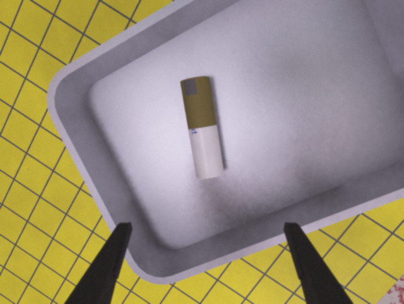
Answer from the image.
- From this vantage point, how far off is the tray at pixel (273, 120)?
A) 327 mm
B) 547 mm
C) 195 mm
D) 915 mm
- C) 195 mm
- Identify the one closer to the camera: the battery at pixel (202, 127) or the spot at (56, 284).
A) the spot at (56, 284)
B) the battery at pixel (202, 127)
- B) the battery at pixel (202, 127)
- From where this photo was taken, how far away is the spot at (362, 118)?
A) 187 mm
B) 58 mm
C) 104 mm
D) 336 mm
- A) 187 mm
- How far is the spot at (14, 272) from me, looking through this camera?
A) 251 mm
B) 131 mm
- A) 251 mm
- The tray at pixel (273, 120) and the battery at pixel (202, 127): distance?
A) 78 mm
B) 54 mm
- B) 54 mm
